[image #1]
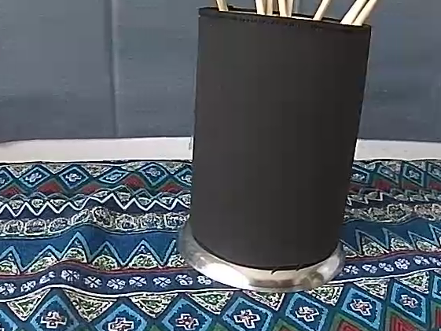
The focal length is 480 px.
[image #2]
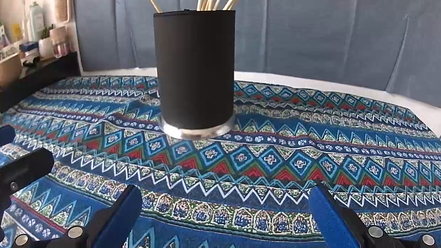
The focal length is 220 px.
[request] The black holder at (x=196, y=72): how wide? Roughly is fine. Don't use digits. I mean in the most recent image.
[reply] ten centimetres
